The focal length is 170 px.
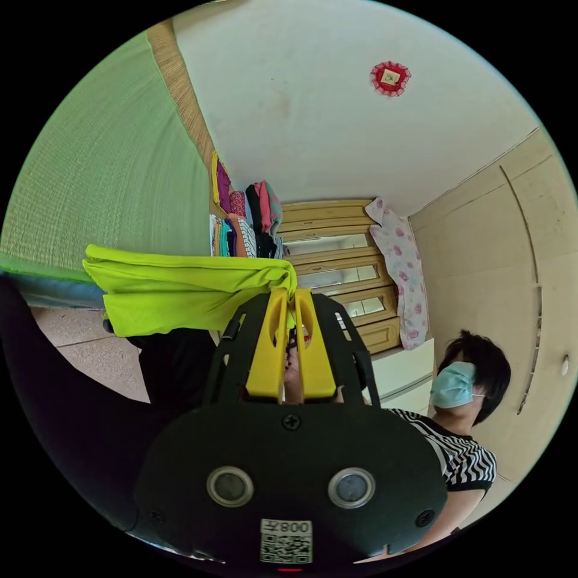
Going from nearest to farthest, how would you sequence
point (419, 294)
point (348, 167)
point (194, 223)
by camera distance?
point (194, 223) → point (348, 167) → point (419, 294)

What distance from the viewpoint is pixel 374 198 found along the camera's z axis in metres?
2.01

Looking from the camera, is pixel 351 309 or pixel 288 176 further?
pixel 351 309

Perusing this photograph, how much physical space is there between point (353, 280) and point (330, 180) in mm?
1209

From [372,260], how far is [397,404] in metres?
2.10

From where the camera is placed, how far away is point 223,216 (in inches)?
43.99

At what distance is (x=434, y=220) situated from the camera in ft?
7.06

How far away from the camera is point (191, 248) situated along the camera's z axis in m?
0.62

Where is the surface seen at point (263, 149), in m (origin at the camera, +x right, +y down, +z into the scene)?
(-0.222, -1.150, 1.032)

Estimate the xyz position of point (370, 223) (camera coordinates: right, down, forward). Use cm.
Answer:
(103.8, -92.3, 195.8)

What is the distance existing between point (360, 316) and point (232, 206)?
1.82 m

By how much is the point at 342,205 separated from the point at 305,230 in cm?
65.7

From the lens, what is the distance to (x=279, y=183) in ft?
5.03

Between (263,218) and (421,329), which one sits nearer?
(263,218)

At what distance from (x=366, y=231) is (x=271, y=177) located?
4.357 ft

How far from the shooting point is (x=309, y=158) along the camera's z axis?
1.21m

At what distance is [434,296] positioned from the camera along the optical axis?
239.3cm

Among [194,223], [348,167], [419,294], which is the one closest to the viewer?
[194,223]

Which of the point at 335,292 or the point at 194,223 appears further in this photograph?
the point at 335,292

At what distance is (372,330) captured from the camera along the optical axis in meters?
1.91

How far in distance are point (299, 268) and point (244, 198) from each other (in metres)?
0.95

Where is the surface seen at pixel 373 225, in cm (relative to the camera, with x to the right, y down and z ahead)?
(107.7, -89.9, 195.1)

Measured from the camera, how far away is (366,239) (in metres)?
2.00
